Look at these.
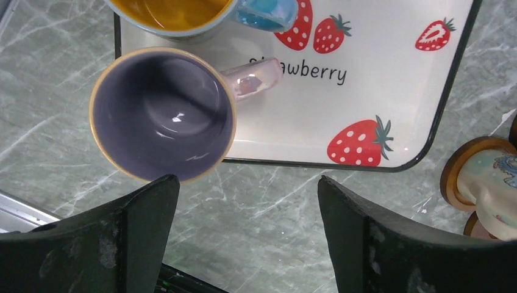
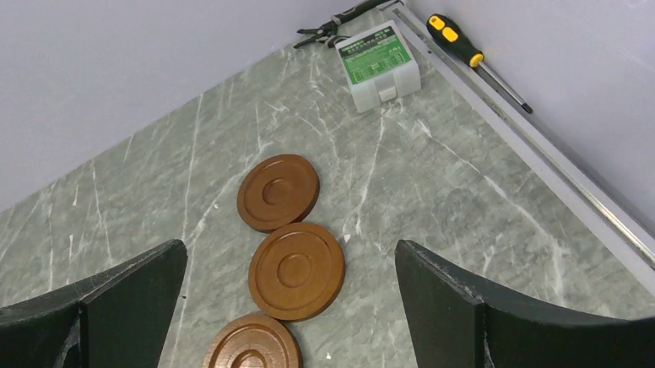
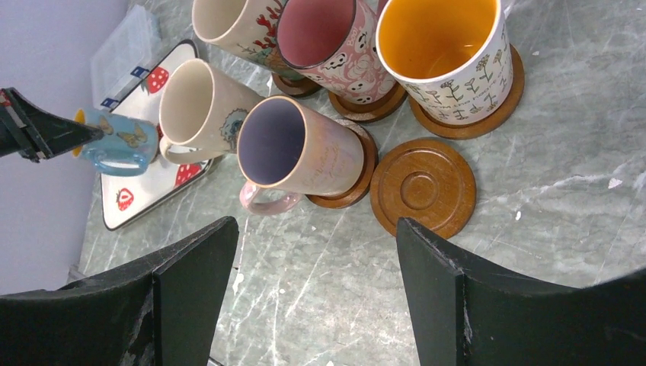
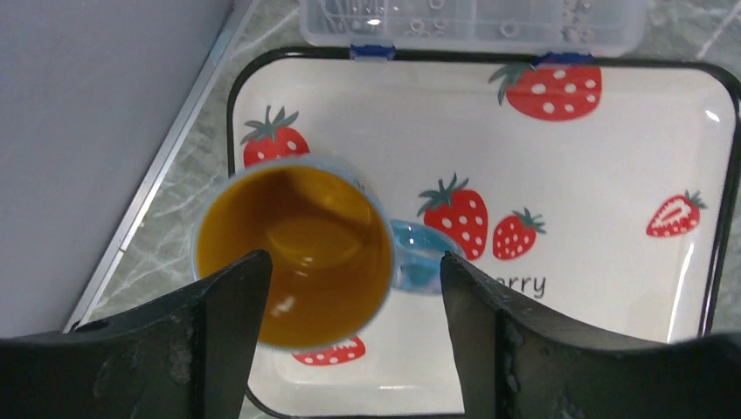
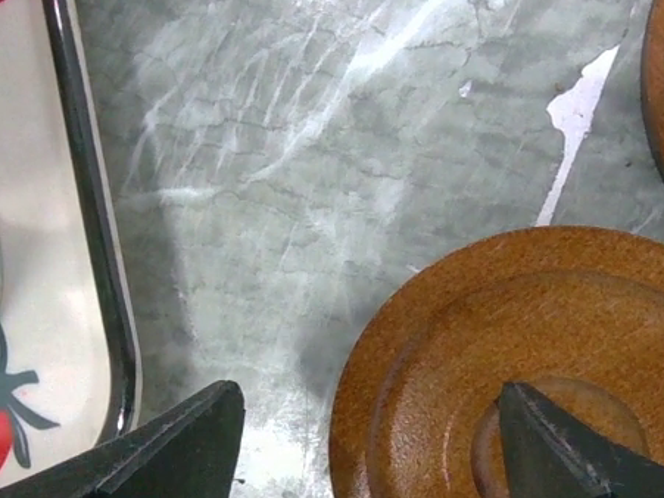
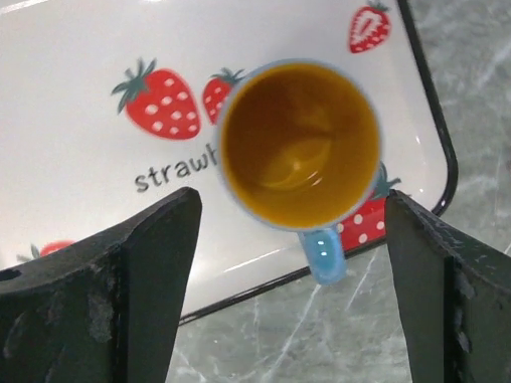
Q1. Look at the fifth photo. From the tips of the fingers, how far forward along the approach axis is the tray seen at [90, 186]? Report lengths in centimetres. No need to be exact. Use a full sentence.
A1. Ignoring sideways offset, the tray seen at [90, 186] is ahead of the fingertips along the tool axis by 5 centimeters.

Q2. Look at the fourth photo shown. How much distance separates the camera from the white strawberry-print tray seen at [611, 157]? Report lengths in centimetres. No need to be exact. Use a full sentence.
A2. The white strawberry-print tray seen at [611, 157] appears at a camera distance of 27 centimeters.

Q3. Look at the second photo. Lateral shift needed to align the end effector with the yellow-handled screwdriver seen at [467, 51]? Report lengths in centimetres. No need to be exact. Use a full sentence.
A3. The sideways correction needed to align the end effector with the yellow-handled screwdriver seen at [467, 51] is 21 centimeters to the right.

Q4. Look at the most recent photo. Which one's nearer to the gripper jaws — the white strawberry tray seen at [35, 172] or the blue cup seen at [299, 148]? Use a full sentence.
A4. The hand is nearer to either the white strawberry tray seen at [35, 172] or the blue cup seen at [299, 148], and that one is the blue cup.

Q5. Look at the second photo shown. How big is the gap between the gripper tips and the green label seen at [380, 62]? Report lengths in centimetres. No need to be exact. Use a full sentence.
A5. Distance from the claw tips to the green label seen at [380, 62] is estimated at 38 centimeters.

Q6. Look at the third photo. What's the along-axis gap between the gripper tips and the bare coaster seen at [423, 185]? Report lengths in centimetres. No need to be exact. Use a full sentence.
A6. Depth-wise, along the approach, the bare coaster seen at [423, 185] lies in front of the fingers by 14 centimeters.

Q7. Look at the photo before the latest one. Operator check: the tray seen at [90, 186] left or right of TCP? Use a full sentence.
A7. The side of the gripper that the tray seen at [90, 186] is on is the left.

